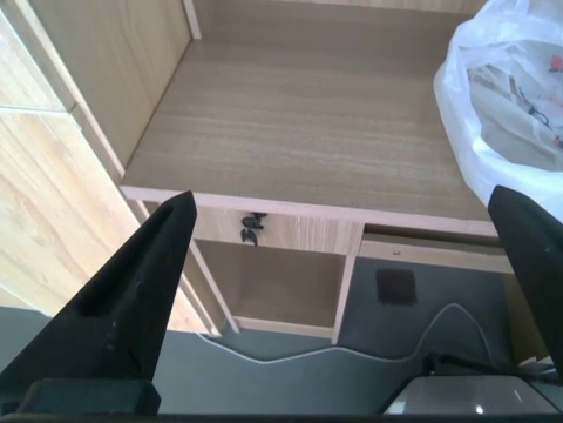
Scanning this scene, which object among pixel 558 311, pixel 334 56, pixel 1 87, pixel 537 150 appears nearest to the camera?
pixel 558 311

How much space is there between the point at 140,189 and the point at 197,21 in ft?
1.079

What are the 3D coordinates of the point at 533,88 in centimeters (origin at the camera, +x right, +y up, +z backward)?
(37.6, 18.3, -55.2)

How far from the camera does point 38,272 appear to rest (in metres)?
0.832

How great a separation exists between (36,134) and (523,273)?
489 mm

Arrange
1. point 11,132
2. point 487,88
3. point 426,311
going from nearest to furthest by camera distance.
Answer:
point 11,132, point 487,88, point 426,311

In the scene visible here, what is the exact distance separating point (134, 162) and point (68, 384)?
484 mm

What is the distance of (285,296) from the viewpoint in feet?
3.334

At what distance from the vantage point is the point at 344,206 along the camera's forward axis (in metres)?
0.458

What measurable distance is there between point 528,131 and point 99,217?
0.628 metres

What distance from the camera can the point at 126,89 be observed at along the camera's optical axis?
0.494 m

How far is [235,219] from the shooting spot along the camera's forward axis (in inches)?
20.78

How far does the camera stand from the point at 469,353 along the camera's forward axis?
101.7 cm

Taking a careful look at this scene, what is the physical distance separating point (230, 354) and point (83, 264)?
0.485m

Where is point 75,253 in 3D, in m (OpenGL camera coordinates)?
(-0.370, -0.076, -0.716)

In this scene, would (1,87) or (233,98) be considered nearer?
(1,87)

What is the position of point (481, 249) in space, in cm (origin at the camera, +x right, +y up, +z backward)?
(28.7, -5.5, -53.3)

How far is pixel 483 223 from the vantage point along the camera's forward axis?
0.444 meters

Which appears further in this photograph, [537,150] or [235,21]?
[235,21]

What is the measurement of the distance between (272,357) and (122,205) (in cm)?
68.4

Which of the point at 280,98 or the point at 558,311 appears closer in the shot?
the point at 558,311

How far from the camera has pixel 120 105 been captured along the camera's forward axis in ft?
1.595

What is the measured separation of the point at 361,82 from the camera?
596mm
